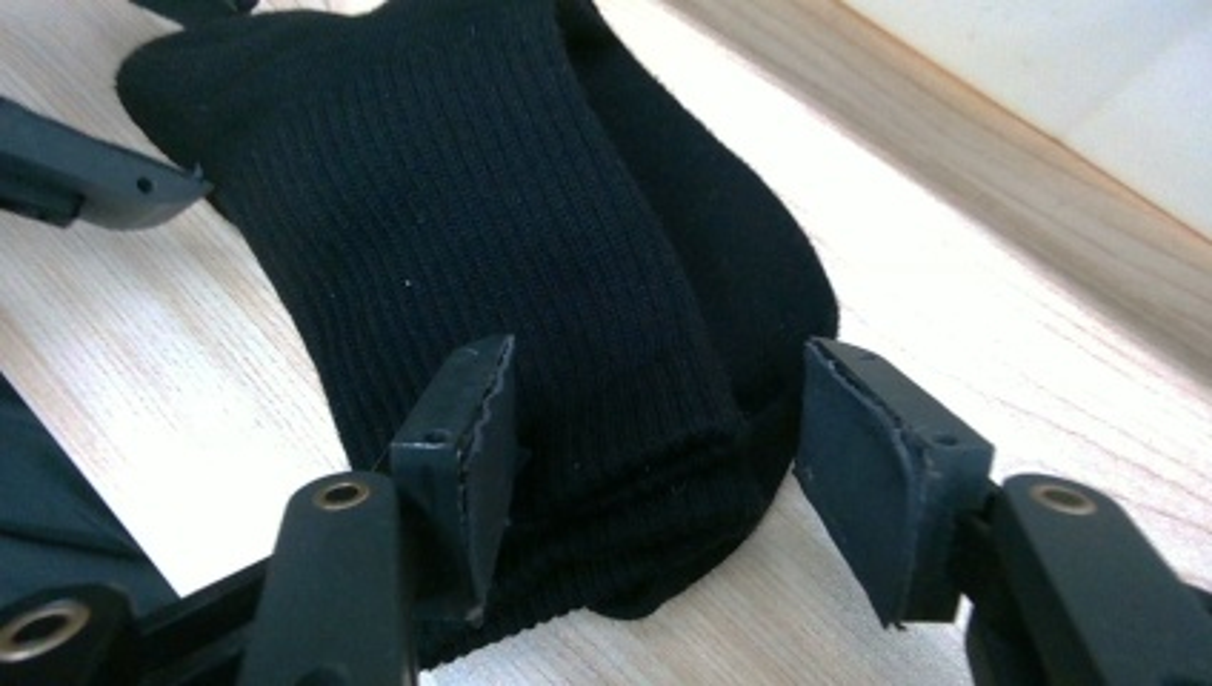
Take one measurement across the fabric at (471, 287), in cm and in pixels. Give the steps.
Actual size ~ 8.6 cm
Opposite edges: (319, 370), (727, 151)
Size in the image = sqrt((727 - 319)**2 + (370 - 151)**2) = 463 px
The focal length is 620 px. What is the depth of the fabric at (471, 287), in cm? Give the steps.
Depth = focal length * actual size / size in the image = 620 * 8.6 / 463 = 11.5 cm
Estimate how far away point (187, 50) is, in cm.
11.9
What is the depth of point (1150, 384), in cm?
11.8
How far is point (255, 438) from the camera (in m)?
0.139
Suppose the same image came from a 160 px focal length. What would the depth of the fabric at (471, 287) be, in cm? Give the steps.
Depth = focal length * actual size / size in the image = 160 * 8.6 / 463 = 3.0 cm
